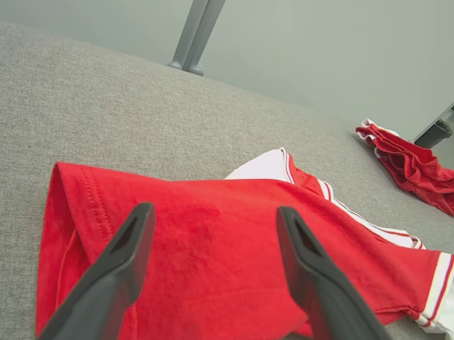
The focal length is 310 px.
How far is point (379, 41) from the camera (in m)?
0.785
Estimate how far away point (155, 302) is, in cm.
15.5
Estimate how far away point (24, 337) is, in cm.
14.6
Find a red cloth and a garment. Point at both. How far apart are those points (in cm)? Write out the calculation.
Red cloth: at (438, 184), depth ≈ 43.5 cm
Garment: at (215, 307), depth ≈ 15.2 cm
Difference across the image ≈ 34.2 cm
Depth difference = 43.5 - 15.2 = 28.3 cm
Distance = √(difference across the image² + depth difference²) = √(34.2² + 28.3²) = 44.4 cm
